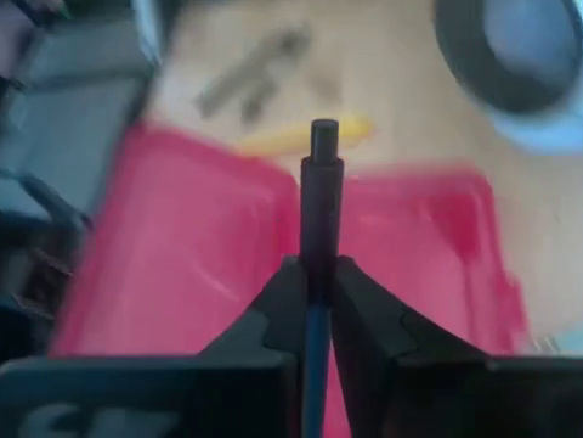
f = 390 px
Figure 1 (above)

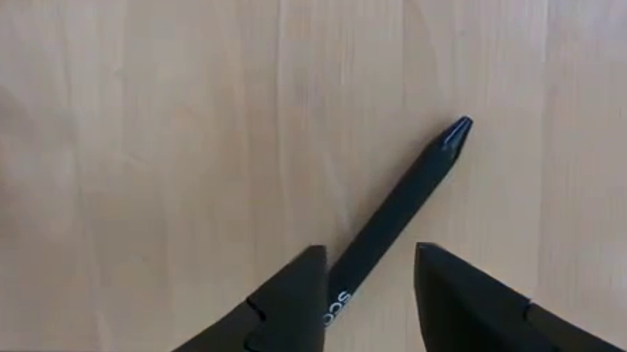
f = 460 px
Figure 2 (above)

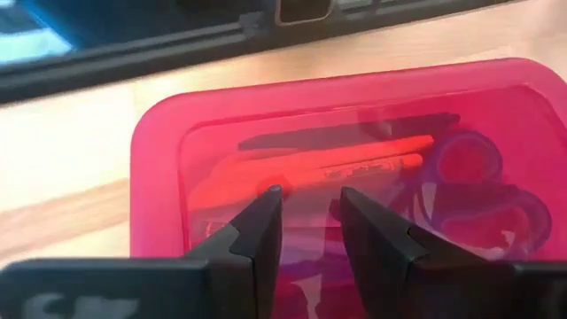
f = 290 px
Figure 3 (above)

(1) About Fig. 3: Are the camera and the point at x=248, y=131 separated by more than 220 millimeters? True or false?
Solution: false
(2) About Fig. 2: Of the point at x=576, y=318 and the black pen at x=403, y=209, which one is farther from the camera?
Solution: the point at x=576, y=318
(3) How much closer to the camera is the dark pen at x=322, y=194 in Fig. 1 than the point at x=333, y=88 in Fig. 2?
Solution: 43 millimeters
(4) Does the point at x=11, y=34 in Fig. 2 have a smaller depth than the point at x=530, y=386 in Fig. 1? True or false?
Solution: false
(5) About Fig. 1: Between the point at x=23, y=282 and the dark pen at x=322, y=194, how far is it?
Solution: ~325 millimeters
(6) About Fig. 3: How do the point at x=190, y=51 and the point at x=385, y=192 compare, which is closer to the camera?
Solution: the point at x=385, y=192
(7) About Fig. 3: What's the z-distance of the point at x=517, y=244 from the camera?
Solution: ~134 millimeters
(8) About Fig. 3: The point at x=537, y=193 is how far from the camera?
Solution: ~144 millimeters
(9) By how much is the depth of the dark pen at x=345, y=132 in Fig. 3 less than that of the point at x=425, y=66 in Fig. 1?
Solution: 242 millimeters
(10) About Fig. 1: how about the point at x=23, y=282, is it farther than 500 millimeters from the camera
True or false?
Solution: false
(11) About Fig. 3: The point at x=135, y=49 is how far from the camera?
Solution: ~171 millimeters
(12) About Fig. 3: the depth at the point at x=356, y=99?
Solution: ~134 millimeters
